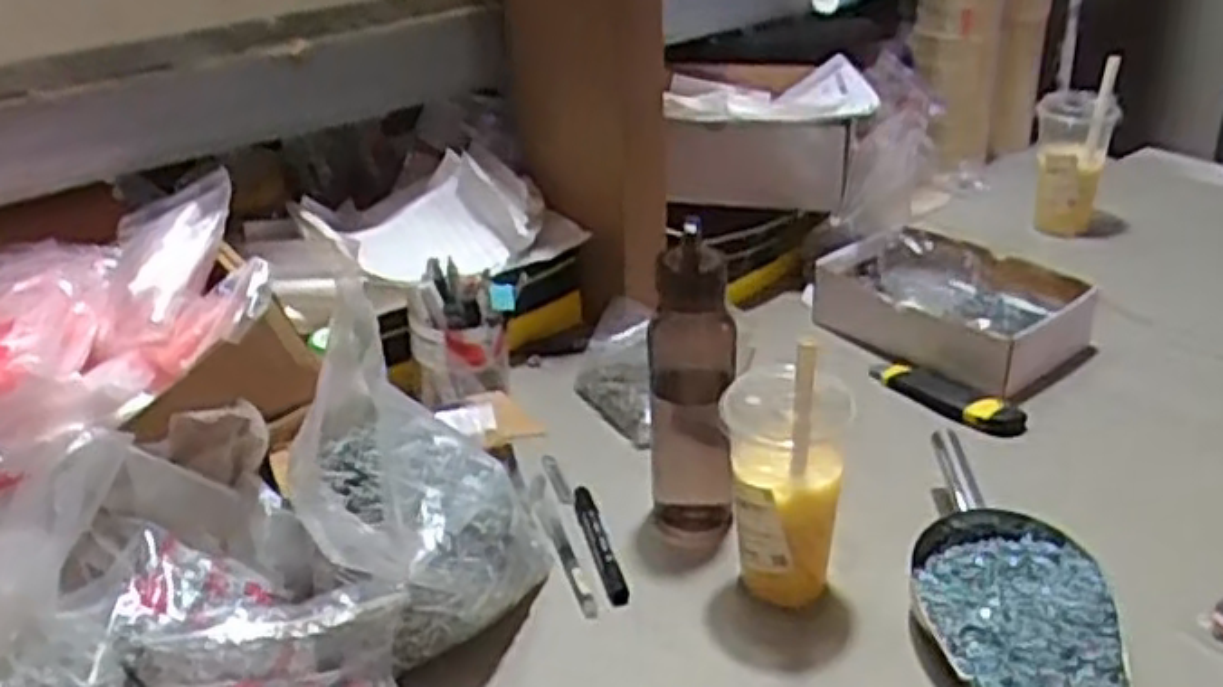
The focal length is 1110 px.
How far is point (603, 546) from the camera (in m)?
0.865
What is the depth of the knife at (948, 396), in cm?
105.3
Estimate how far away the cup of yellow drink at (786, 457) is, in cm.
78.7
